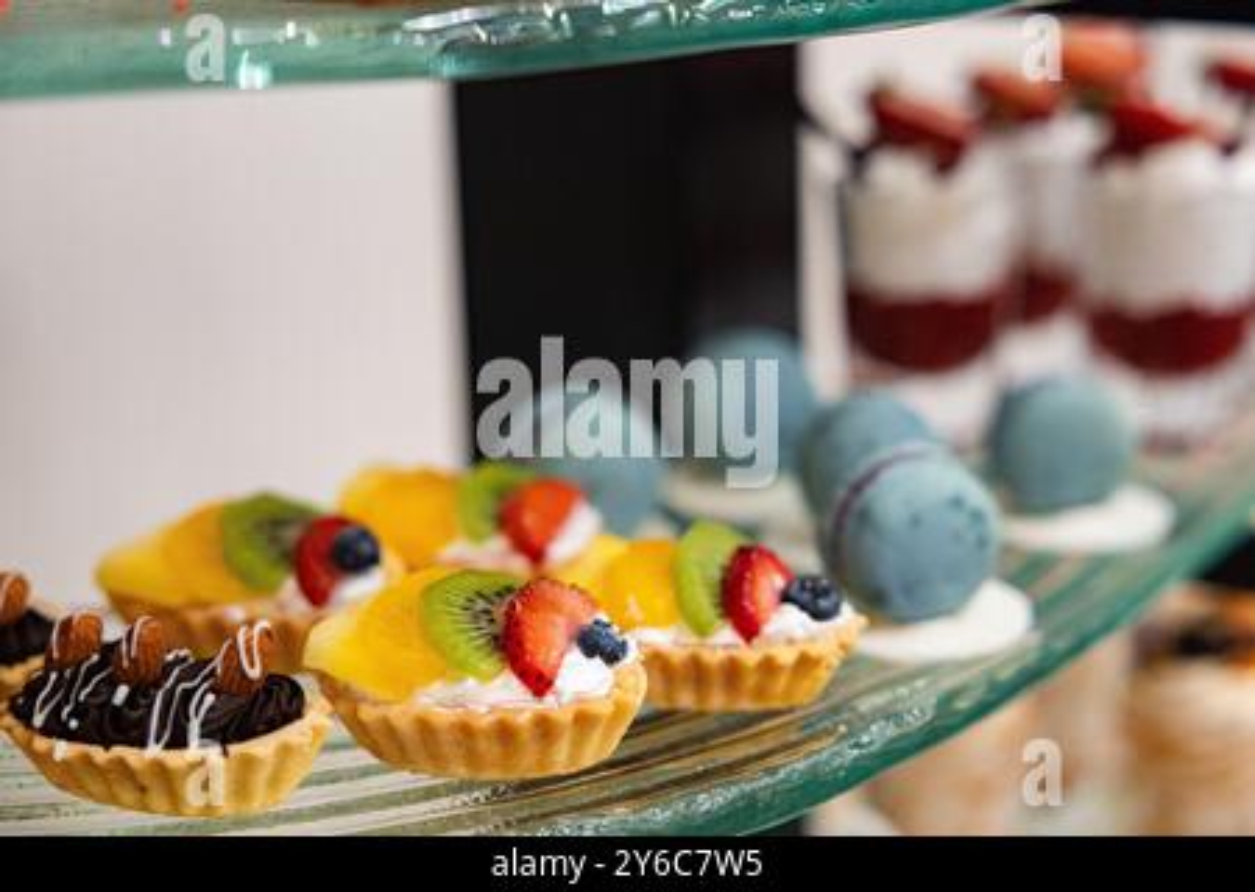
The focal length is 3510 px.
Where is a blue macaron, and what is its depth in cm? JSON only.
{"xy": [913, 533], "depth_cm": 76.6}
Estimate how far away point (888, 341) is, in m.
0.988
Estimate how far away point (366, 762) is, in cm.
67.9
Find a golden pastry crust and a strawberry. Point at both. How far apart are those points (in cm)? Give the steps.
Golden pastry crust: pixel (492, 731), depth ≈ 66.6 cm
Strawberry: pixel (542, 631), depth ≈ 66.3 cm
Offset across the image ≈ 2.1 cm
Depth offset = 66.6 - 66.3 = 0.3 cm
Total distance = sqrt(offset across the image^2 + depth offset^2) = sqrt(2.1^2 + 0.3^2) = 2.1 cm
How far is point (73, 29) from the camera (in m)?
0.666
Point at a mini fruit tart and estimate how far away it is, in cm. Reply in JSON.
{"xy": [481, 675], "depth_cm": 66.5}
